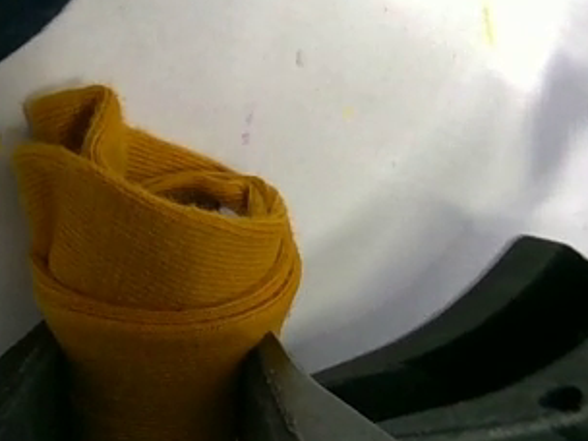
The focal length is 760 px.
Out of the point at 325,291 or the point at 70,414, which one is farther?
the point at 325,291

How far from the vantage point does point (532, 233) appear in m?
0.280

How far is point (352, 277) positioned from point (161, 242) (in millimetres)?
104

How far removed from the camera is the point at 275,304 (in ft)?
0.431

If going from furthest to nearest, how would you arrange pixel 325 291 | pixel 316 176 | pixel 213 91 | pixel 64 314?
pixel 325 291 → pixel 316 176 → pixel 213 91 → pixel 64 314

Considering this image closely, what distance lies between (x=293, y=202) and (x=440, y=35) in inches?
2.28

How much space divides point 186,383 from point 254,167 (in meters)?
0.059

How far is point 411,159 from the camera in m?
0.210

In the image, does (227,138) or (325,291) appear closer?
(227,138)

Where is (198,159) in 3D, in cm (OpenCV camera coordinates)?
(-1.8, -1.2, 14.4)

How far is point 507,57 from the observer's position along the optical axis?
8.83 inches

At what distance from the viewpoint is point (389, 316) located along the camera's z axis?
23.4 cm

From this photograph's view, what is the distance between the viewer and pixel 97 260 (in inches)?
4.58

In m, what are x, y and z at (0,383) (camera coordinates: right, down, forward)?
(-0.040, 0.022, 0.099)

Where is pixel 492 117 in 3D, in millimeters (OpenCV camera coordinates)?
(57, -30, 231)

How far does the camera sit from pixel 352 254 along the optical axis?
0.208 meters

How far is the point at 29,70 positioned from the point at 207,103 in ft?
0.132

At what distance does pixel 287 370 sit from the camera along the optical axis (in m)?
0.112

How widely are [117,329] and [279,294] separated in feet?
0.097

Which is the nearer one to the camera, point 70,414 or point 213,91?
point 70,414

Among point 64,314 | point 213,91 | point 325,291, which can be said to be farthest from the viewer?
point 325,291

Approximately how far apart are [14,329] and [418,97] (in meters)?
0.118

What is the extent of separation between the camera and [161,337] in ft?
0.393
